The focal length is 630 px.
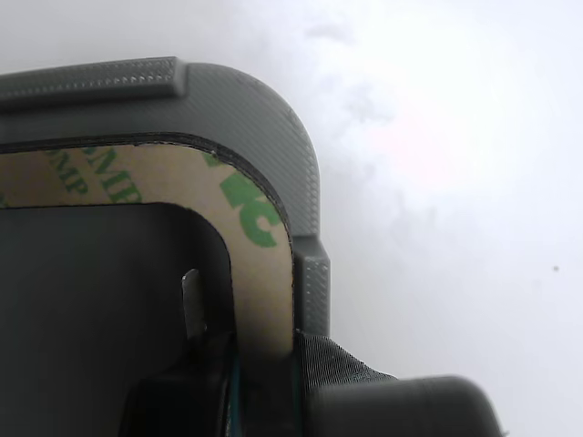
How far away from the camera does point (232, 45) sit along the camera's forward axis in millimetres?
202

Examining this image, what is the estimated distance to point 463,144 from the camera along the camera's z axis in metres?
0.214

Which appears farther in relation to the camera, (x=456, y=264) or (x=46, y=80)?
(x=456, y=264)

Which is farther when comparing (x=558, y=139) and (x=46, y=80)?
(x=558, y=139)

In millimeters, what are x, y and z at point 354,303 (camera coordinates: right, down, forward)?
(19, 25, 222)

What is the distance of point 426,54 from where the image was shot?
20.7 cm

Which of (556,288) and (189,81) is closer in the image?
(189,81)

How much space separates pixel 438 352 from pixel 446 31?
118 mm

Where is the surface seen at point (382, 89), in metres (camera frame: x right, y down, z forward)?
(0.027, -0.049, 0.209)

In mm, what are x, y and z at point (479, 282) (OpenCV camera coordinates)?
(66, 18, 224)

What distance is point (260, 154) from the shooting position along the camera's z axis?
0.153 m

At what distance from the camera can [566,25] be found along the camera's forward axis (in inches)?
8.17

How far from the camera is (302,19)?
202 mm

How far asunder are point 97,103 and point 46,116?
0.015m

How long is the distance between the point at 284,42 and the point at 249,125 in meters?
0.064

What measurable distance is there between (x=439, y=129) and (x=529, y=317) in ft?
0.268

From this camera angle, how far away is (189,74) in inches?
5.84

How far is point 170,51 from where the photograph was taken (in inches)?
7.92

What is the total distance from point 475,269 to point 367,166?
56 millimetres

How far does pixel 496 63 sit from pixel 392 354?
114 millimetres

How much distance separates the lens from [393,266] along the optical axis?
0.221m
